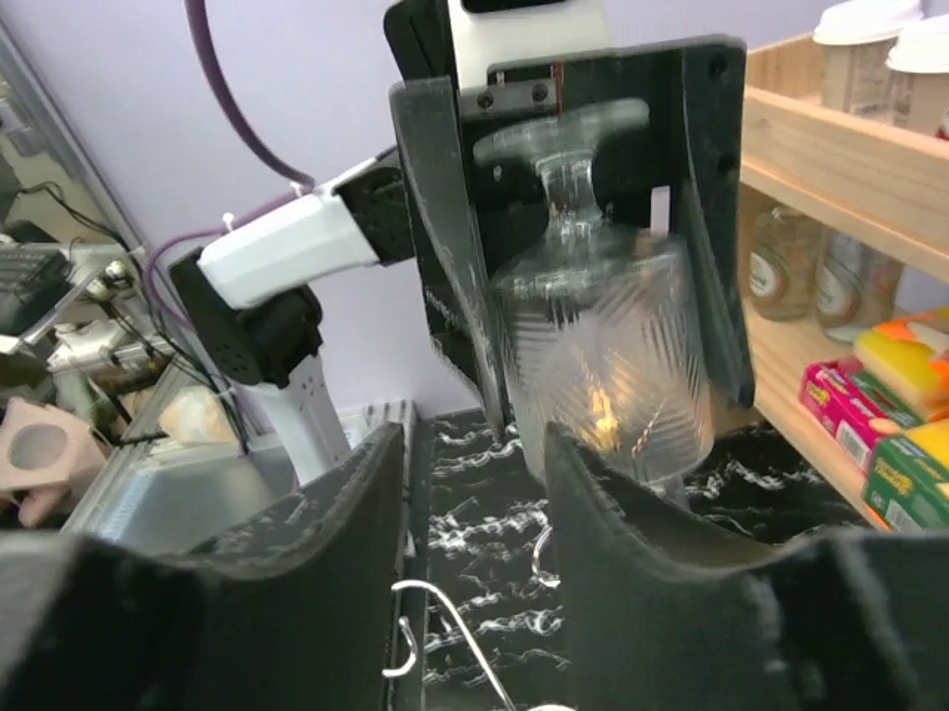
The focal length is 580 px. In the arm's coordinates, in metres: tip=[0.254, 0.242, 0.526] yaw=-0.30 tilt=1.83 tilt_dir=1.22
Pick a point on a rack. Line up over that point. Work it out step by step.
Rack: at (871, 178)
Where the gripper would land: below the image
Offset right in the image ~ 0.229 m
Offset up in the image ~ 0.231 m
Image right, in the arm's axes = (cos(yaw), sin(yaw)) = (cos(-0.30), sin(-0.30)) = (0.955, -0.296)
Image up, in the arm's axes = (-sin(yaw), cos(yaw)) = (0.296, 0.955)
Move = offset right * image right + offset up * image up = 0.229 * (0.955, -0.296) + 0.231 * (0.296, 0.955) = (0.287, 0.153) m
New position = tip + move = (0.254, 0.242) + (0.287, 0.153) = (0.541, 0.395) m
Distance to move = sqrt(0.287**2 + 0.153**2) = 0.325 m
Lined up before the move (within 0.02 m)? 0.325 >= 0.02, so no
